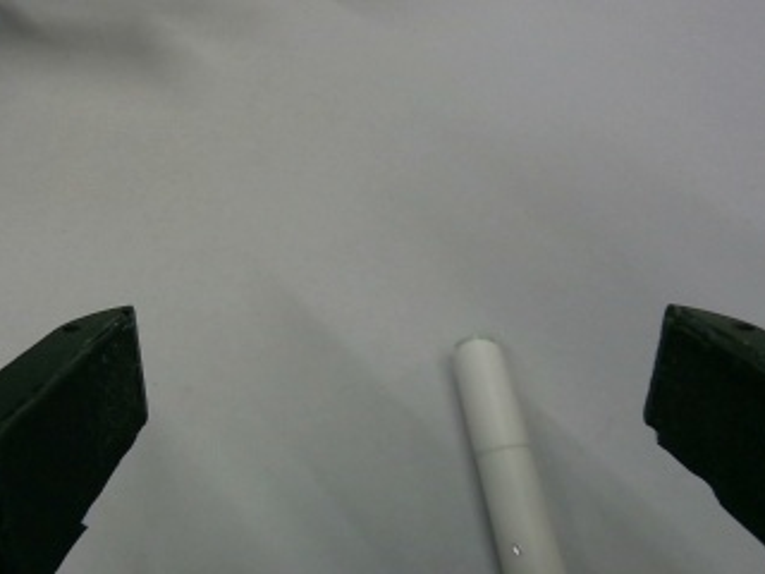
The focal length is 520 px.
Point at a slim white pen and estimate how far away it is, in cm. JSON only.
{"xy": [500, 438], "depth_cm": 11.6}
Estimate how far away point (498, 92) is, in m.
0.18
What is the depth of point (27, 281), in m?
0.15
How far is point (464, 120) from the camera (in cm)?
17.7
